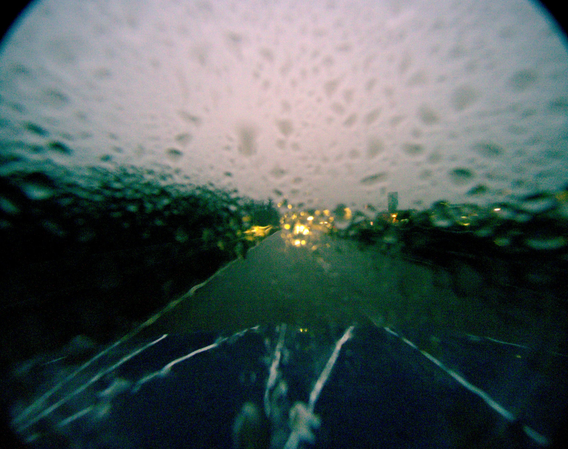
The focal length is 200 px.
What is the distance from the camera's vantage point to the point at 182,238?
40.3 m

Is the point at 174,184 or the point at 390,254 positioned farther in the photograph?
the point at 174,184

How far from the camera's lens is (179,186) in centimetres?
5622

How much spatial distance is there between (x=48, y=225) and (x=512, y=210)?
63.5 meters

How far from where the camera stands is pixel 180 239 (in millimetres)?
39609

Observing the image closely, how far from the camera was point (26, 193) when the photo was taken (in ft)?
99.6

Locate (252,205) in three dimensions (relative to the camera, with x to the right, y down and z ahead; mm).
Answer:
(-4486, -2827, 27098)

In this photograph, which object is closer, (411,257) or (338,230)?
(411,257)

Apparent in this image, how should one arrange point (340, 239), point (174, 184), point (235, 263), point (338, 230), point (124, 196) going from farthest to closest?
point (174, 184) > point (124, 196) > point (338, 230) > point (340, 239) > point (235, 263)

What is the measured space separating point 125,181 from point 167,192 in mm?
21182

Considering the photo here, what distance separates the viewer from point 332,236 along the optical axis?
23689 millimetres

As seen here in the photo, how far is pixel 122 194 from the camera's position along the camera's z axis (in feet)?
167

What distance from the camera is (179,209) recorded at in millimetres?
57919

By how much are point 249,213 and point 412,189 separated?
25.5 meters

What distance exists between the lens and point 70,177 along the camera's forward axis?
58561mm

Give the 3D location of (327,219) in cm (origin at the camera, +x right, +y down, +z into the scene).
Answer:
(1274, -215, 5984)

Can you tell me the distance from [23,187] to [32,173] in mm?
28914

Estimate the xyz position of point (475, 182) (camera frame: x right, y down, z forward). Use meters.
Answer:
(2.02, -0.47, 2.12)

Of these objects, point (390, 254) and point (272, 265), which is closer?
point (272, 265)

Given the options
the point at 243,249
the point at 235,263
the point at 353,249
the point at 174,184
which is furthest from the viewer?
the point at 174,184

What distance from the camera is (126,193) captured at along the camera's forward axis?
50.7 metres

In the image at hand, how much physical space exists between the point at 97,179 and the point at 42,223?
42.3 m

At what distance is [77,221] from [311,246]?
4363cm
